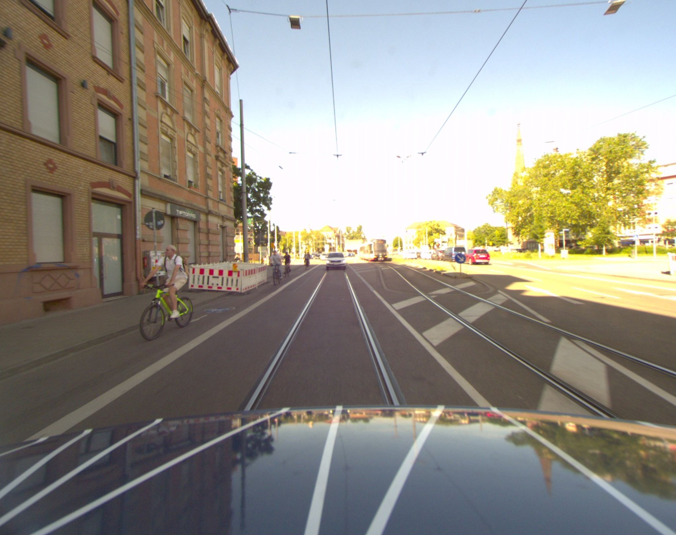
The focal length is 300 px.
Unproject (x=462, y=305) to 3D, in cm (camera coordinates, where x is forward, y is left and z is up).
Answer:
(866, -359, -106)

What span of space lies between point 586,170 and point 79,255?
59.3 metres

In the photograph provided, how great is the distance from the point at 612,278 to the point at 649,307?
10515mm

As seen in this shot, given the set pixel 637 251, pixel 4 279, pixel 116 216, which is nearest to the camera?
pixel 4 279

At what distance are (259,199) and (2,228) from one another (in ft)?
74.0

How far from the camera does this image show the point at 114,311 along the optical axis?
9.04 m

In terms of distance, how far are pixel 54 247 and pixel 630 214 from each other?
65.5 meters

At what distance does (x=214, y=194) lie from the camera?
60.1 ft

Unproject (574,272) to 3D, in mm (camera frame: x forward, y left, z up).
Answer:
(20453, -16177, -322)

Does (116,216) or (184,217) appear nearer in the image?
(116,216)

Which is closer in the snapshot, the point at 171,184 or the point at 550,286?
the point at 550,286

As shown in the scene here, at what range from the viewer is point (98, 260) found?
393 inches

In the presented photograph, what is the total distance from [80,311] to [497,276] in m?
19.0

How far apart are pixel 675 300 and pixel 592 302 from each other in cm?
283

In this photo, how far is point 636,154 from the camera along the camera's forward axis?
43.4 m

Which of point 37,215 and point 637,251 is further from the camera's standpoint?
point 637,251

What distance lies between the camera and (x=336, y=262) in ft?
89.2

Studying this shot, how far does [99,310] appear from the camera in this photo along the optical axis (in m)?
9.14

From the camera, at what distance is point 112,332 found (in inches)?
267

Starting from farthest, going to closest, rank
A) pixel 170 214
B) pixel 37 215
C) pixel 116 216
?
pixel 170 214 > pixel 116 216 > pixel 37 215

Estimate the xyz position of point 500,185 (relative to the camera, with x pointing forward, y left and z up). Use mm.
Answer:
(70139, -38494, 19357)

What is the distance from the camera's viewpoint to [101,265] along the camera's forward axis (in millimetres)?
10182

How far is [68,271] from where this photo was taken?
28.0 ft
